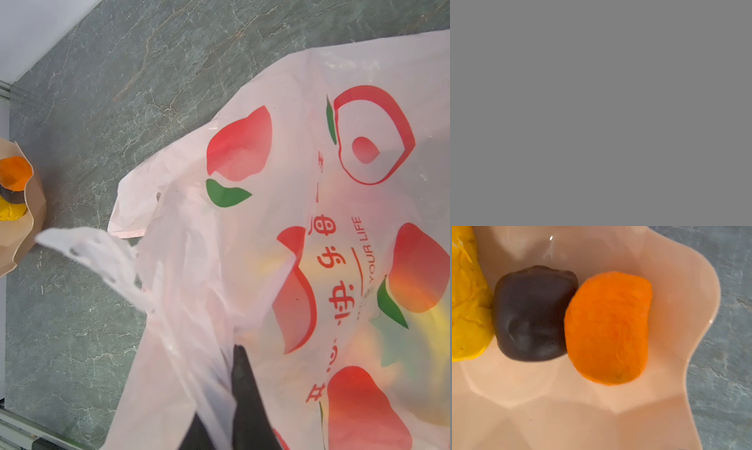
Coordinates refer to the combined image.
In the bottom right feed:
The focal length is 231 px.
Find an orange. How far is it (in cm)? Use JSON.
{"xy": [609, 328], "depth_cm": 10.8}
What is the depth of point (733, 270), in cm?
17.9
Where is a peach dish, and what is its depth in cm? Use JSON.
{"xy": [561, 437], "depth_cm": 17.1}
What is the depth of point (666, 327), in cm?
13.0
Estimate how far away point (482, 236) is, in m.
0.153
